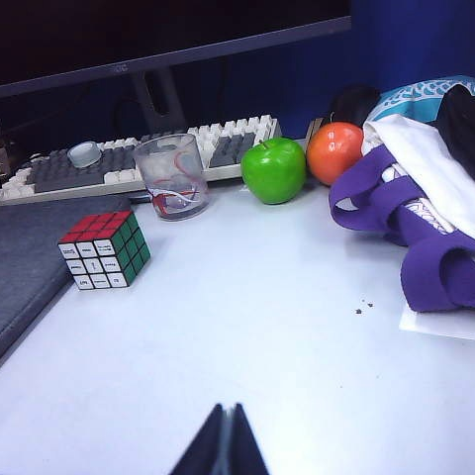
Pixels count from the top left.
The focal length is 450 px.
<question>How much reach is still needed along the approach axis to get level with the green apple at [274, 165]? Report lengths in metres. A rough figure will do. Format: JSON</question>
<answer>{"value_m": 0.42}</answer>
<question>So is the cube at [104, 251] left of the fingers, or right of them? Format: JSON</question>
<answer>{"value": "left"}</answer>
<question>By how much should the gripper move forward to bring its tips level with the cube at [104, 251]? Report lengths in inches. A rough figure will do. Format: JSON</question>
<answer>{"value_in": 12}</answer>
